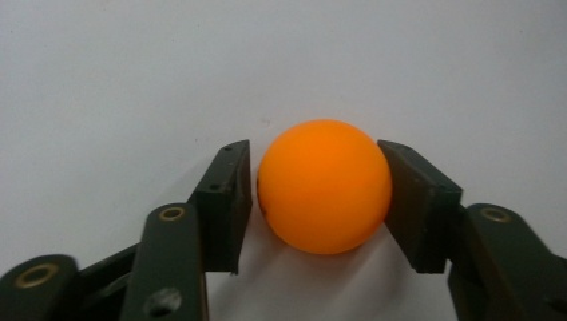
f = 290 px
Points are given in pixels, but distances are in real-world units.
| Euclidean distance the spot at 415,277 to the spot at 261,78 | 4.0 inches |
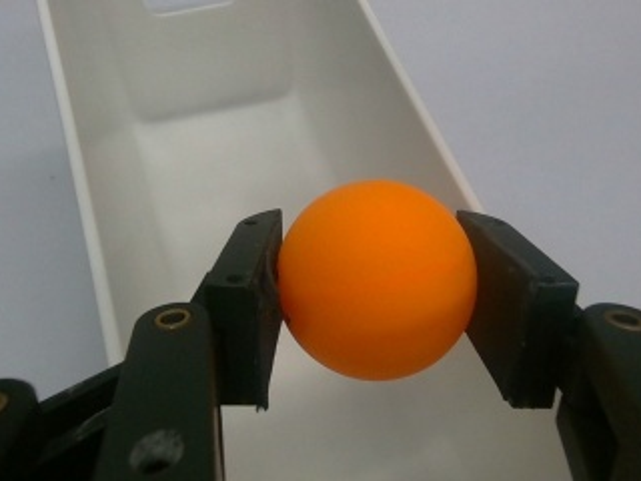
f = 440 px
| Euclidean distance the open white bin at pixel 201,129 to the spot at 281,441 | 6.3 inches |
